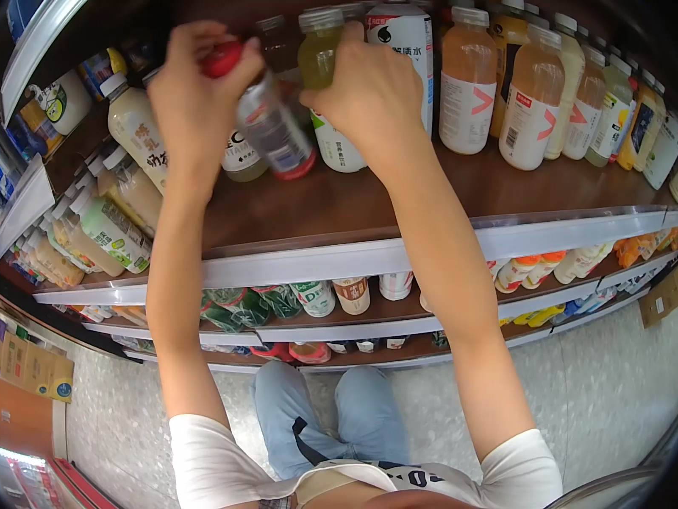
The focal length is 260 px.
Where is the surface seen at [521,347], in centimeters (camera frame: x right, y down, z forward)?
(77.7, 38.8, 85.1)

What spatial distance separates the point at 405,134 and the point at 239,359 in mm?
932

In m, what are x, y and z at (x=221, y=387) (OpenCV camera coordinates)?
(-0.494, 0.573, 0.935)

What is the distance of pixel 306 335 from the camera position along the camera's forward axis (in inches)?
22.82

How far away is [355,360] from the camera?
2.634ft

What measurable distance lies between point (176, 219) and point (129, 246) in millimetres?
238

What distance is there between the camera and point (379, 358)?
80.5cm

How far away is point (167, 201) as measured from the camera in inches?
6.65

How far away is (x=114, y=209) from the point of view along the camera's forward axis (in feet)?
0.90

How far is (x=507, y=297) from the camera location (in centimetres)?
51.6

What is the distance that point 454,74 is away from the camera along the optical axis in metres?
0.22

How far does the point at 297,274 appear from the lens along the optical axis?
0.889 feet

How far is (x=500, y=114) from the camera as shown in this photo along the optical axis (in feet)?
0.85

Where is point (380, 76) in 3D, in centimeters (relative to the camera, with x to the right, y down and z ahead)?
(3.0, -11.9, 14.5)

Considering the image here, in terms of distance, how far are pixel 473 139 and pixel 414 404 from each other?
35.23 inches
